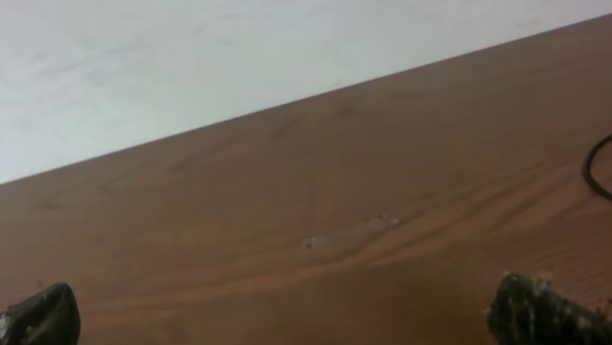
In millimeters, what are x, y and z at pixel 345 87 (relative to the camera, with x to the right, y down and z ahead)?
(56, -124, 613)

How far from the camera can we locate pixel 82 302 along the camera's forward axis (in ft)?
1.171

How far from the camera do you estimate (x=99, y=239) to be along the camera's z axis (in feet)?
1.419

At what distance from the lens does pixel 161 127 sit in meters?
0.611

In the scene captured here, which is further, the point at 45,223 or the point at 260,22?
the point at 260,22

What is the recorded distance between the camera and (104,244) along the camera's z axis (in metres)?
0.424

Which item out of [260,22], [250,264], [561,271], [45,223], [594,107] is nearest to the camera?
[561,271]

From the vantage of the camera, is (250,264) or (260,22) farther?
(260,22)

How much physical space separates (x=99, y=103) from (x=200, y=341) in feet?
1.386

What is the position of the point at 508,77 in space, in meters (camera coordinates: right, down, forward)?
(0.246, -0.115, 0.521)

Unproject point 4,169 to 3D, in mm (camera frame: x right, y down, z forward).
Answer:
(-474, -4, 615)

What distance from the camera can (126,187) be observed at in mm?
515

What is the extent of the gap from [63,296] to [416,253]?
0.905 feet

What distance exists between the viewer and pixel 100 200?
50.1 cm

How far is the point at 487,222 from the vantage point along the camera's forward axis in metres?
0.334

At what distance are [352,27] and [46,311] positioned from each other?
552 mm

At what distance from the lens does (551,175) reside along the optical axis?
36.2 cm

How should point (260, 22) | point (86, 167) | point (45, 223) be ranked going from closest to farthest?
point (45, 223) → point (260, 22) → point (86, 167)

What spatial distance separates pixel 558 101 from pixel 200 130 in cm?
44.9

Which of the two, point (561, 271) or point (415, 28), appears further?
point (415, 28)

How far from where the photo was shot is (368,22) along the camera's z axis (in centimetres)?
56.9

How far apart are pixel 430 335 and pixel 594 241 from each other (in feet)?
0.445

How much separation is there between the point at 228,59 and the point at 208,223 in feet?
0.857
